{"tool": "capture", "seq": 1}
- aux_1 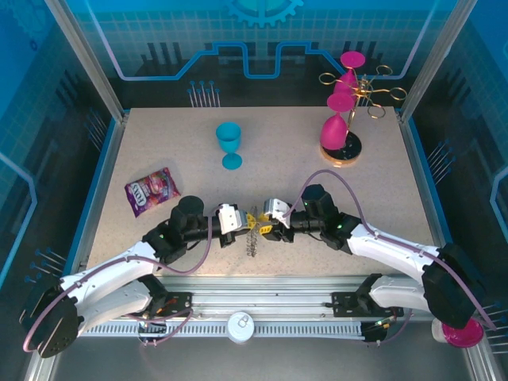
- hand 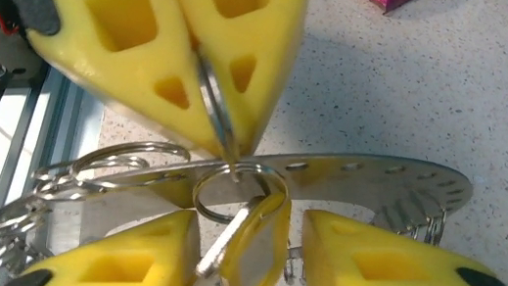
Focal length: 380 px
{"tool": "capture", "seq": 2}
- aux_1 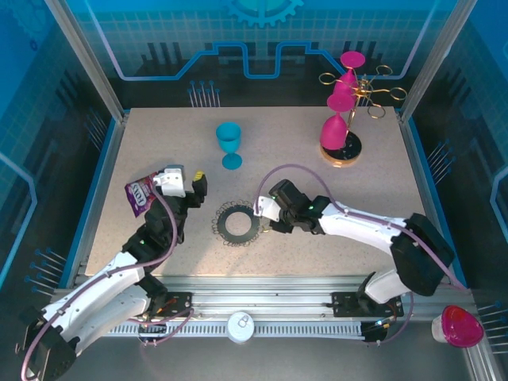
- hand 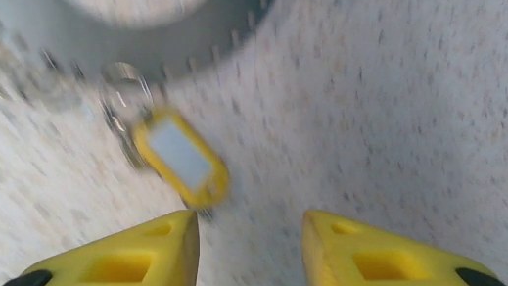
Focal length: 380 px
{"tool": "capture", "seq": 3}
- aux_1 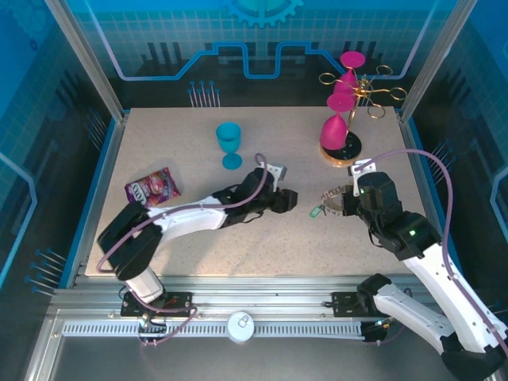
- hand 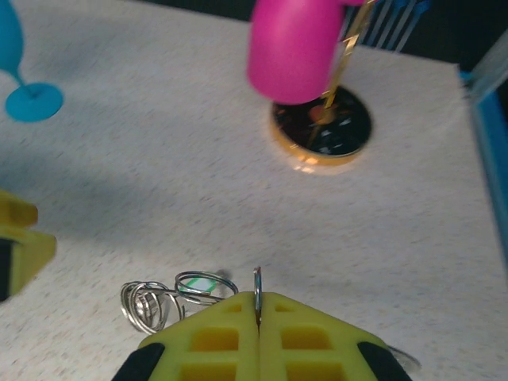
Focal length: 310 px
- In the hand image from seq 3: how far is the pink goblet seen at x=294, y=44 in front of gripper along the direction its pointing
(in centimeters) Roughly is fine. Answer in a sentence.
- The forward offset of the pink goblet seen at x=294, y=44 from the gripper's fingertips along the tool axis is 21 centimetres.
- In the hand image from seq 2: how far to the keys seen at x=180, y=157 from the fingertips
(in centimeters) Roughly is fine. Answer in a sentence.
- The straight-line distance between the gripper tips and the keys seen at x=180, y=157 is 8 centimetres.
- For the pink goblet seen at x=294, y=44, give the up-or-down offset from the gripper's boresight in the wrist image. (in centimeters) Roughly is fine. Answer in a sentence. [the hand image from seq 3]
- Measured in the wrist cam image, the pink goblet seen at x=294, y=44's vertical distance from the end effector's aim line is 7 centimetres up.
